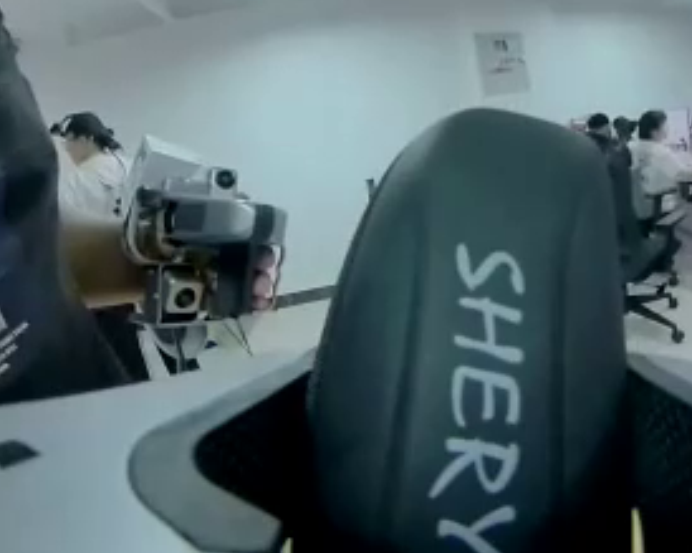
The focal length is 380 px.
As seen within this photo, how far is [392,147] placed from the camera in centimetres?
310.9

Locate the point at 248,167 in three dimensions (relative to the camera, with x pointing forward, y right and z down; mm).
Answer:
(3250, -849, -884)

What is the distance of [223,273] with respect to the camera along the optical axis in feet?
0.92

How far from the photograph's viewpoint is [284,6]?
2.87 m

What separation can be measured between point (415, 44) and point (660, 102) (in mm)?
2668

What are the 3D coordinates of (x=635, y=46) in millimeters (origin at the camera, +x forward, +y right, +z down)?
(2610, 2824, -2246)

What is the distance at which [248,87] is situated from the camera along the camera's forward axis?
10.074ft

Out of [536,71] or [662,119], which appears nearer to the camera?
[662,119]

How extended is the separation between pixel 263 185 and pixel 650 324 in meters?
3.02

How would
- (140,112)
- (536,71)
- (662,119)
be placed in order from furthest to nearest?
(140,112)
(536,71)
(662,119)

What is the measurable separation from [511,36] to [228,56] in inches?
99.73

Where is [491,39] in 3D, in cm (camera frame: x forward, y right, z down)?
(274.0, 119.0, -206.8)

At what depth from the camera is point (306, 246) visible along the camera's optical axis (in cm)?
344.5

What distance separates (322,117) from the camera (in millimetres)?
3089

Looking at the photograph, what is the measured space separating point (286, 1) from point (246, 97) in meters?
0.92

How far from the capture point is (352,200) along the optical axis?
10.742 ft

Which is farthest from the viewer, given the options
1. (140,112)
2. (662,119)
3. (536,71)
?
(140,112)

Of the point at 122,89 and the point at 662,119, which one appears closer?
the point at 662,119

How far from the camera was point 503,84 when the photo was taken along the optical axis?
284.3 centimetres

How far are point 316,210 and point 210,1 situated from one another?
6.867 ft

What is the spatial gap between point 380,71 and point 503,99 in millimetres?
1130

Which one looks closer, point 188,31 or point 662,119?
point 662,119

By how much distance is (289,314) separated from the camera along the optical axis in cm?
360.5
